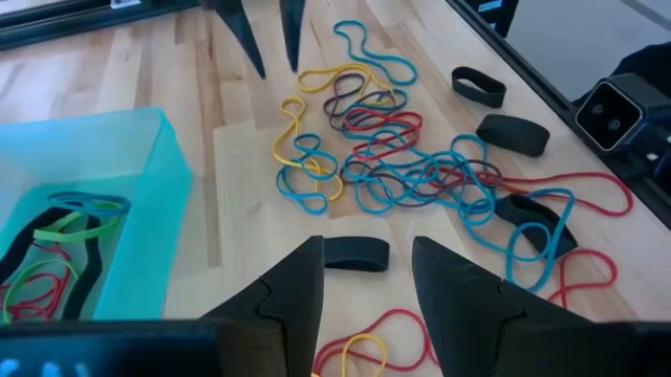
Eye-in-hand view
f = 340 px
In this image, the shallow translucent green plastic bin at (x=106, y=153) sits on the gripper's left.
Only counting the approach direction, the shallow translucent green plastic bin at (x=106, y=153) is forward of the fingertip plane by 0.20 m.
